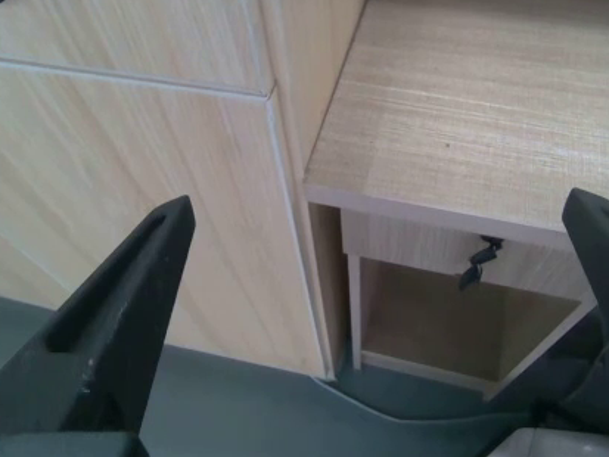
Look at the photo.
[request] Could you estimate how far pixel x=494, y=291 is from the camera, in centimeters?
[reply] 94
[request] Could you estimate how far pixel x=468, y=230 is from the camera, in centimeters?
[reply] 40
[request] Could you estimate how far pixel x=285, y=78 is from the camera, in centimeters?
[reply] 33
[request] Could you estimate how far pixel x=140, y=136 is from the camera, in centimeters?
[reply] 39
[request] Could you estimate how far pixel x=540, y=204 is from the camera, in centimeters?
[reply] 38
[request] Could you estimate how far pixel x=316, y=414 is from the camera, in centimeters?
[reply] 97
